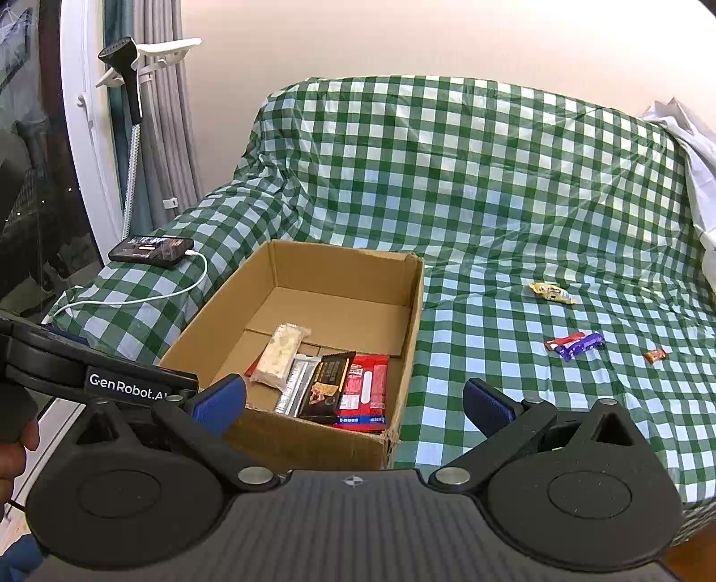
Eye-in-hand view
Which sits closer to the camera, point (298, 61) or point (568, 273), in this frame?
point (568, 273)
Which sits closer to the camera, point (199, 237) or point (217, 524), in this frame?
point (217, 524)
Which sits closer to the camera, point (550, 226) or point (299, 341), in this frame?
point (299, 341)
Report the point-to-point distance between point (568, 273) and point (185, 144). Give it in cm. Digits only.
122.1
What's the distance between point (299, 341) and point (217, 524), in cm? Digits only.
43.8
